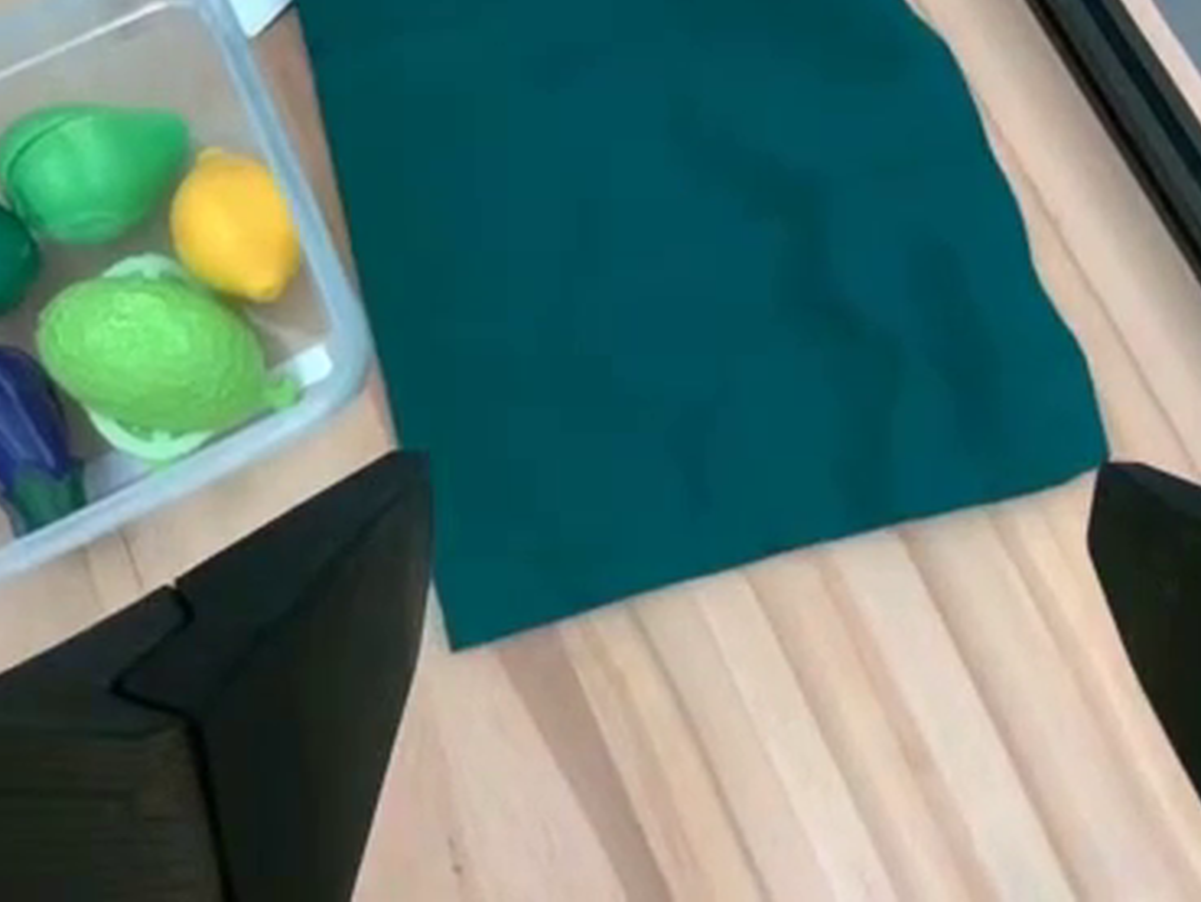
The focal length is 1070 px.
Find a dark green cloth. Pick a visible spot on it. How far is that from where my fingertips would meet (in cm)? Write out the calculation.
Where the fingertips would meet: at (757, 503), depth ~ 10.9 cm
Dark green cloth: at (665, 187), depth ~ 37.8 cm
Forward = object depth - fingertip depth = 37.8 - 10.9 = 26.9 cm
Right of the fingertips ~ -0.7 cm
Down from the fingertips ~ -6.7 cm
Total distance = sqrt(forward**2 + right**2 + down**2) = sqrt(26.9**2 + (-0.7)**2 + (-6.7)**2) = 27.7 cm
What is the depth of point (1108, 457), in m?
0.35
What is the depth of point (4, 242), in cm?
34.8
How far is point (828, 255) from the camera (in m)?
0.37
